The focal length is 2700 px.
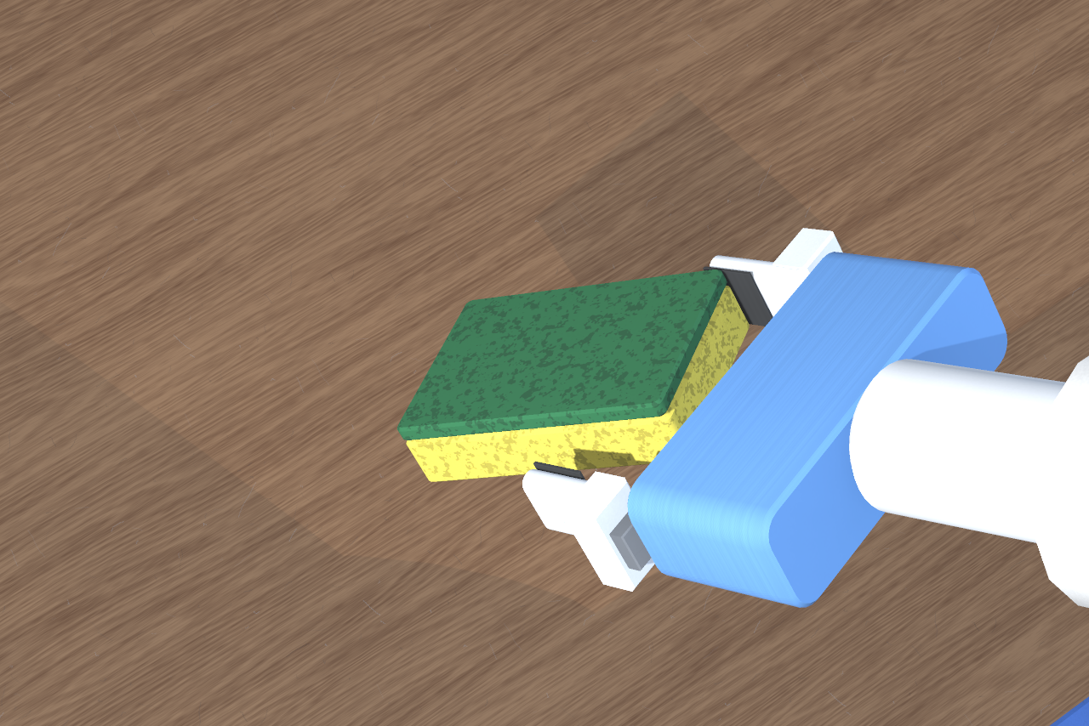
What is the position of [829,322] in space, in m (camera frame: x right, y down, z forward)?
(0.089, -0.013, 0.840)

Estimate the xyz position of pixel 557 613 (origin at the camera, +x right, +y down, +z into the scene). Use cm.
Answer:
(1.0, 18.6, 200.6)

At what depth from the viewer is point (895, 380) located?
2.610ft

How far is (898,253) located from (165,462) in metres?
0.61

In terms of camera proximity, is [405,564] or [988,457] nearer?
[988,457]

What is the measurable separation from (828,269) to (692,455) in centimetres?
8.6

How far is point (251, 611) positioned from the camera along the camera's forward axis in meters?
1.97

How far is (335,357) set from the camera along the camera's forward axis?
2.05 meters

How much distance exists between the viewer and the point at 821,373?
821 millimetres

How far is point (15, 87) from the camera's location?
209.6cm

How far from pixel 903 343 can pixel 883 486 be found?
0.159ft

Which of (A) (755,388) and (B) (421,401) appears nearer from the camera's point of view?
(A) (755,388)

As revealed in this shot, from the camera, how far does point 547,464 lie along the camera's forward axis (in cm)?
86.0

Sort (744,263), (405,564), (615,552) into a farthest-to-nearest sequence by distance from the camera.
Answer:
1. (405,564)
2. (744,263)
3. (615,552)

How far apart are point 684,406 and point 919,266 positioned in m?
0.09

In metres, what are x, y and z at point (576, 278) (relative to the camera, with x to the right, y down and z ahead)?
(0.025, -0.066, 2.114)

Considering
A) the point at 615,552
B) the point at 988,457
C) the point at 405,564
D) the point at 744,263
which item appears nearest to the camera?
the point at 988,457

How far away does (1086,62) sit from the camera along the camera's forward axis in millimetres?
2271

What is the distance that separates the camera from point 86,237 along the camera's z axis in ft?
6.75

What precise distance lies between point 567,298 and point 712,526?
0.16 m

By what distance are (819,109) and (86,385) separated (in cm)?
64.0

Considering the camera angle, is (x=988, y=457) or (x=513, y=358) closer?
(x=988, y=457)

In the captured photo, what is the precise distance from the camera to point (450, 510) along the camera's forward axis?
6.636 feet
